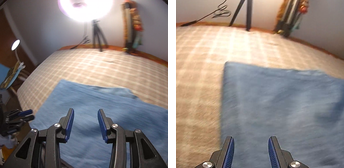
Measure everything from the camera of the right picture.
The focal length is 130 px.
| closest between the spot at (287, 22) and the spot at (244, 40) | The spot at (244, 40) |
| farthest of the folded stand seen at (292, 6) and the spot at (209, 125) | The folded stand seen at (292, 6) |
| range to the spot at (192, 24) | 45.2 centimeters |
| the spot at (193, 25) distance to camera | 43.9 centimeters |
| the spot at (274, 51) z distance from camera | 39.4 centimeters |
